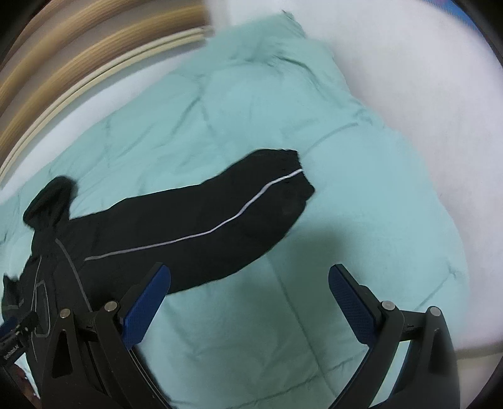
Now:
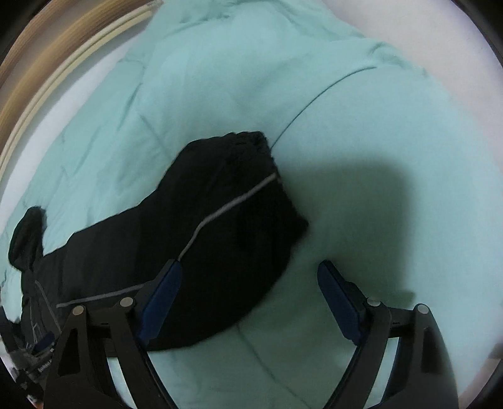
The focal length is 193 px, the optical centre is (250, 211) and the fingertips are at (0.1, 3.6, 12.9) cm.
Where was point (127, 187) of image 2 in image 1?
[185, 172]
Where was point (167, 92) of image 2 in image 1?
[228, 113]
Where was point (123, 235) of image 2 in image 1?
[184, 203]
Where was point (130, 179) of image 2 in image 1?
[190, 167]
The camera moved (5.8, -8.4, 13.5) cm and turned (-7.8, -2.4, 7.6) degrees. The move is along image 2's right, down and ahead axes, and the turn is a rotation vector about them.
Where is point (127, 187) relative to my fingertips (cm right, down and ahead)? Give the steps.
Same point in image 1: (185, 172)
Lens distortion: too large to triangulate
Depth ≈ 25.4 cm
Right of the camera ≈ -19.1 cm
Down from the camera ≈ -3.8 cm
From the fingertips = (right, down, depth) - fingertips = (-19.1, -3.8, 25.4) - (0.1, 3.6, 12.9) = (-19.2, -7.4, 12.5) cm
Would closing now pinch that exact spot? no
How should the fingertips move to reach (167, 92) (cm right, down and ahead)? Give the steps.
Same point in image 1: (228, 113)
Lens distortion: too large to triangulate
Depth ≈ 20.6 cm
Right of the camera ≈ -11.2 cm
Down from the camera ≈ -16.0 cm
From the fingertips = (right, down, depth) - fingertips = (-11.2, -16.0, 20.6) - (0.1, 3.6, 12.9) = (-11.3, -19.6, 7.7) cm
Would closing now pinch that exact spot? no
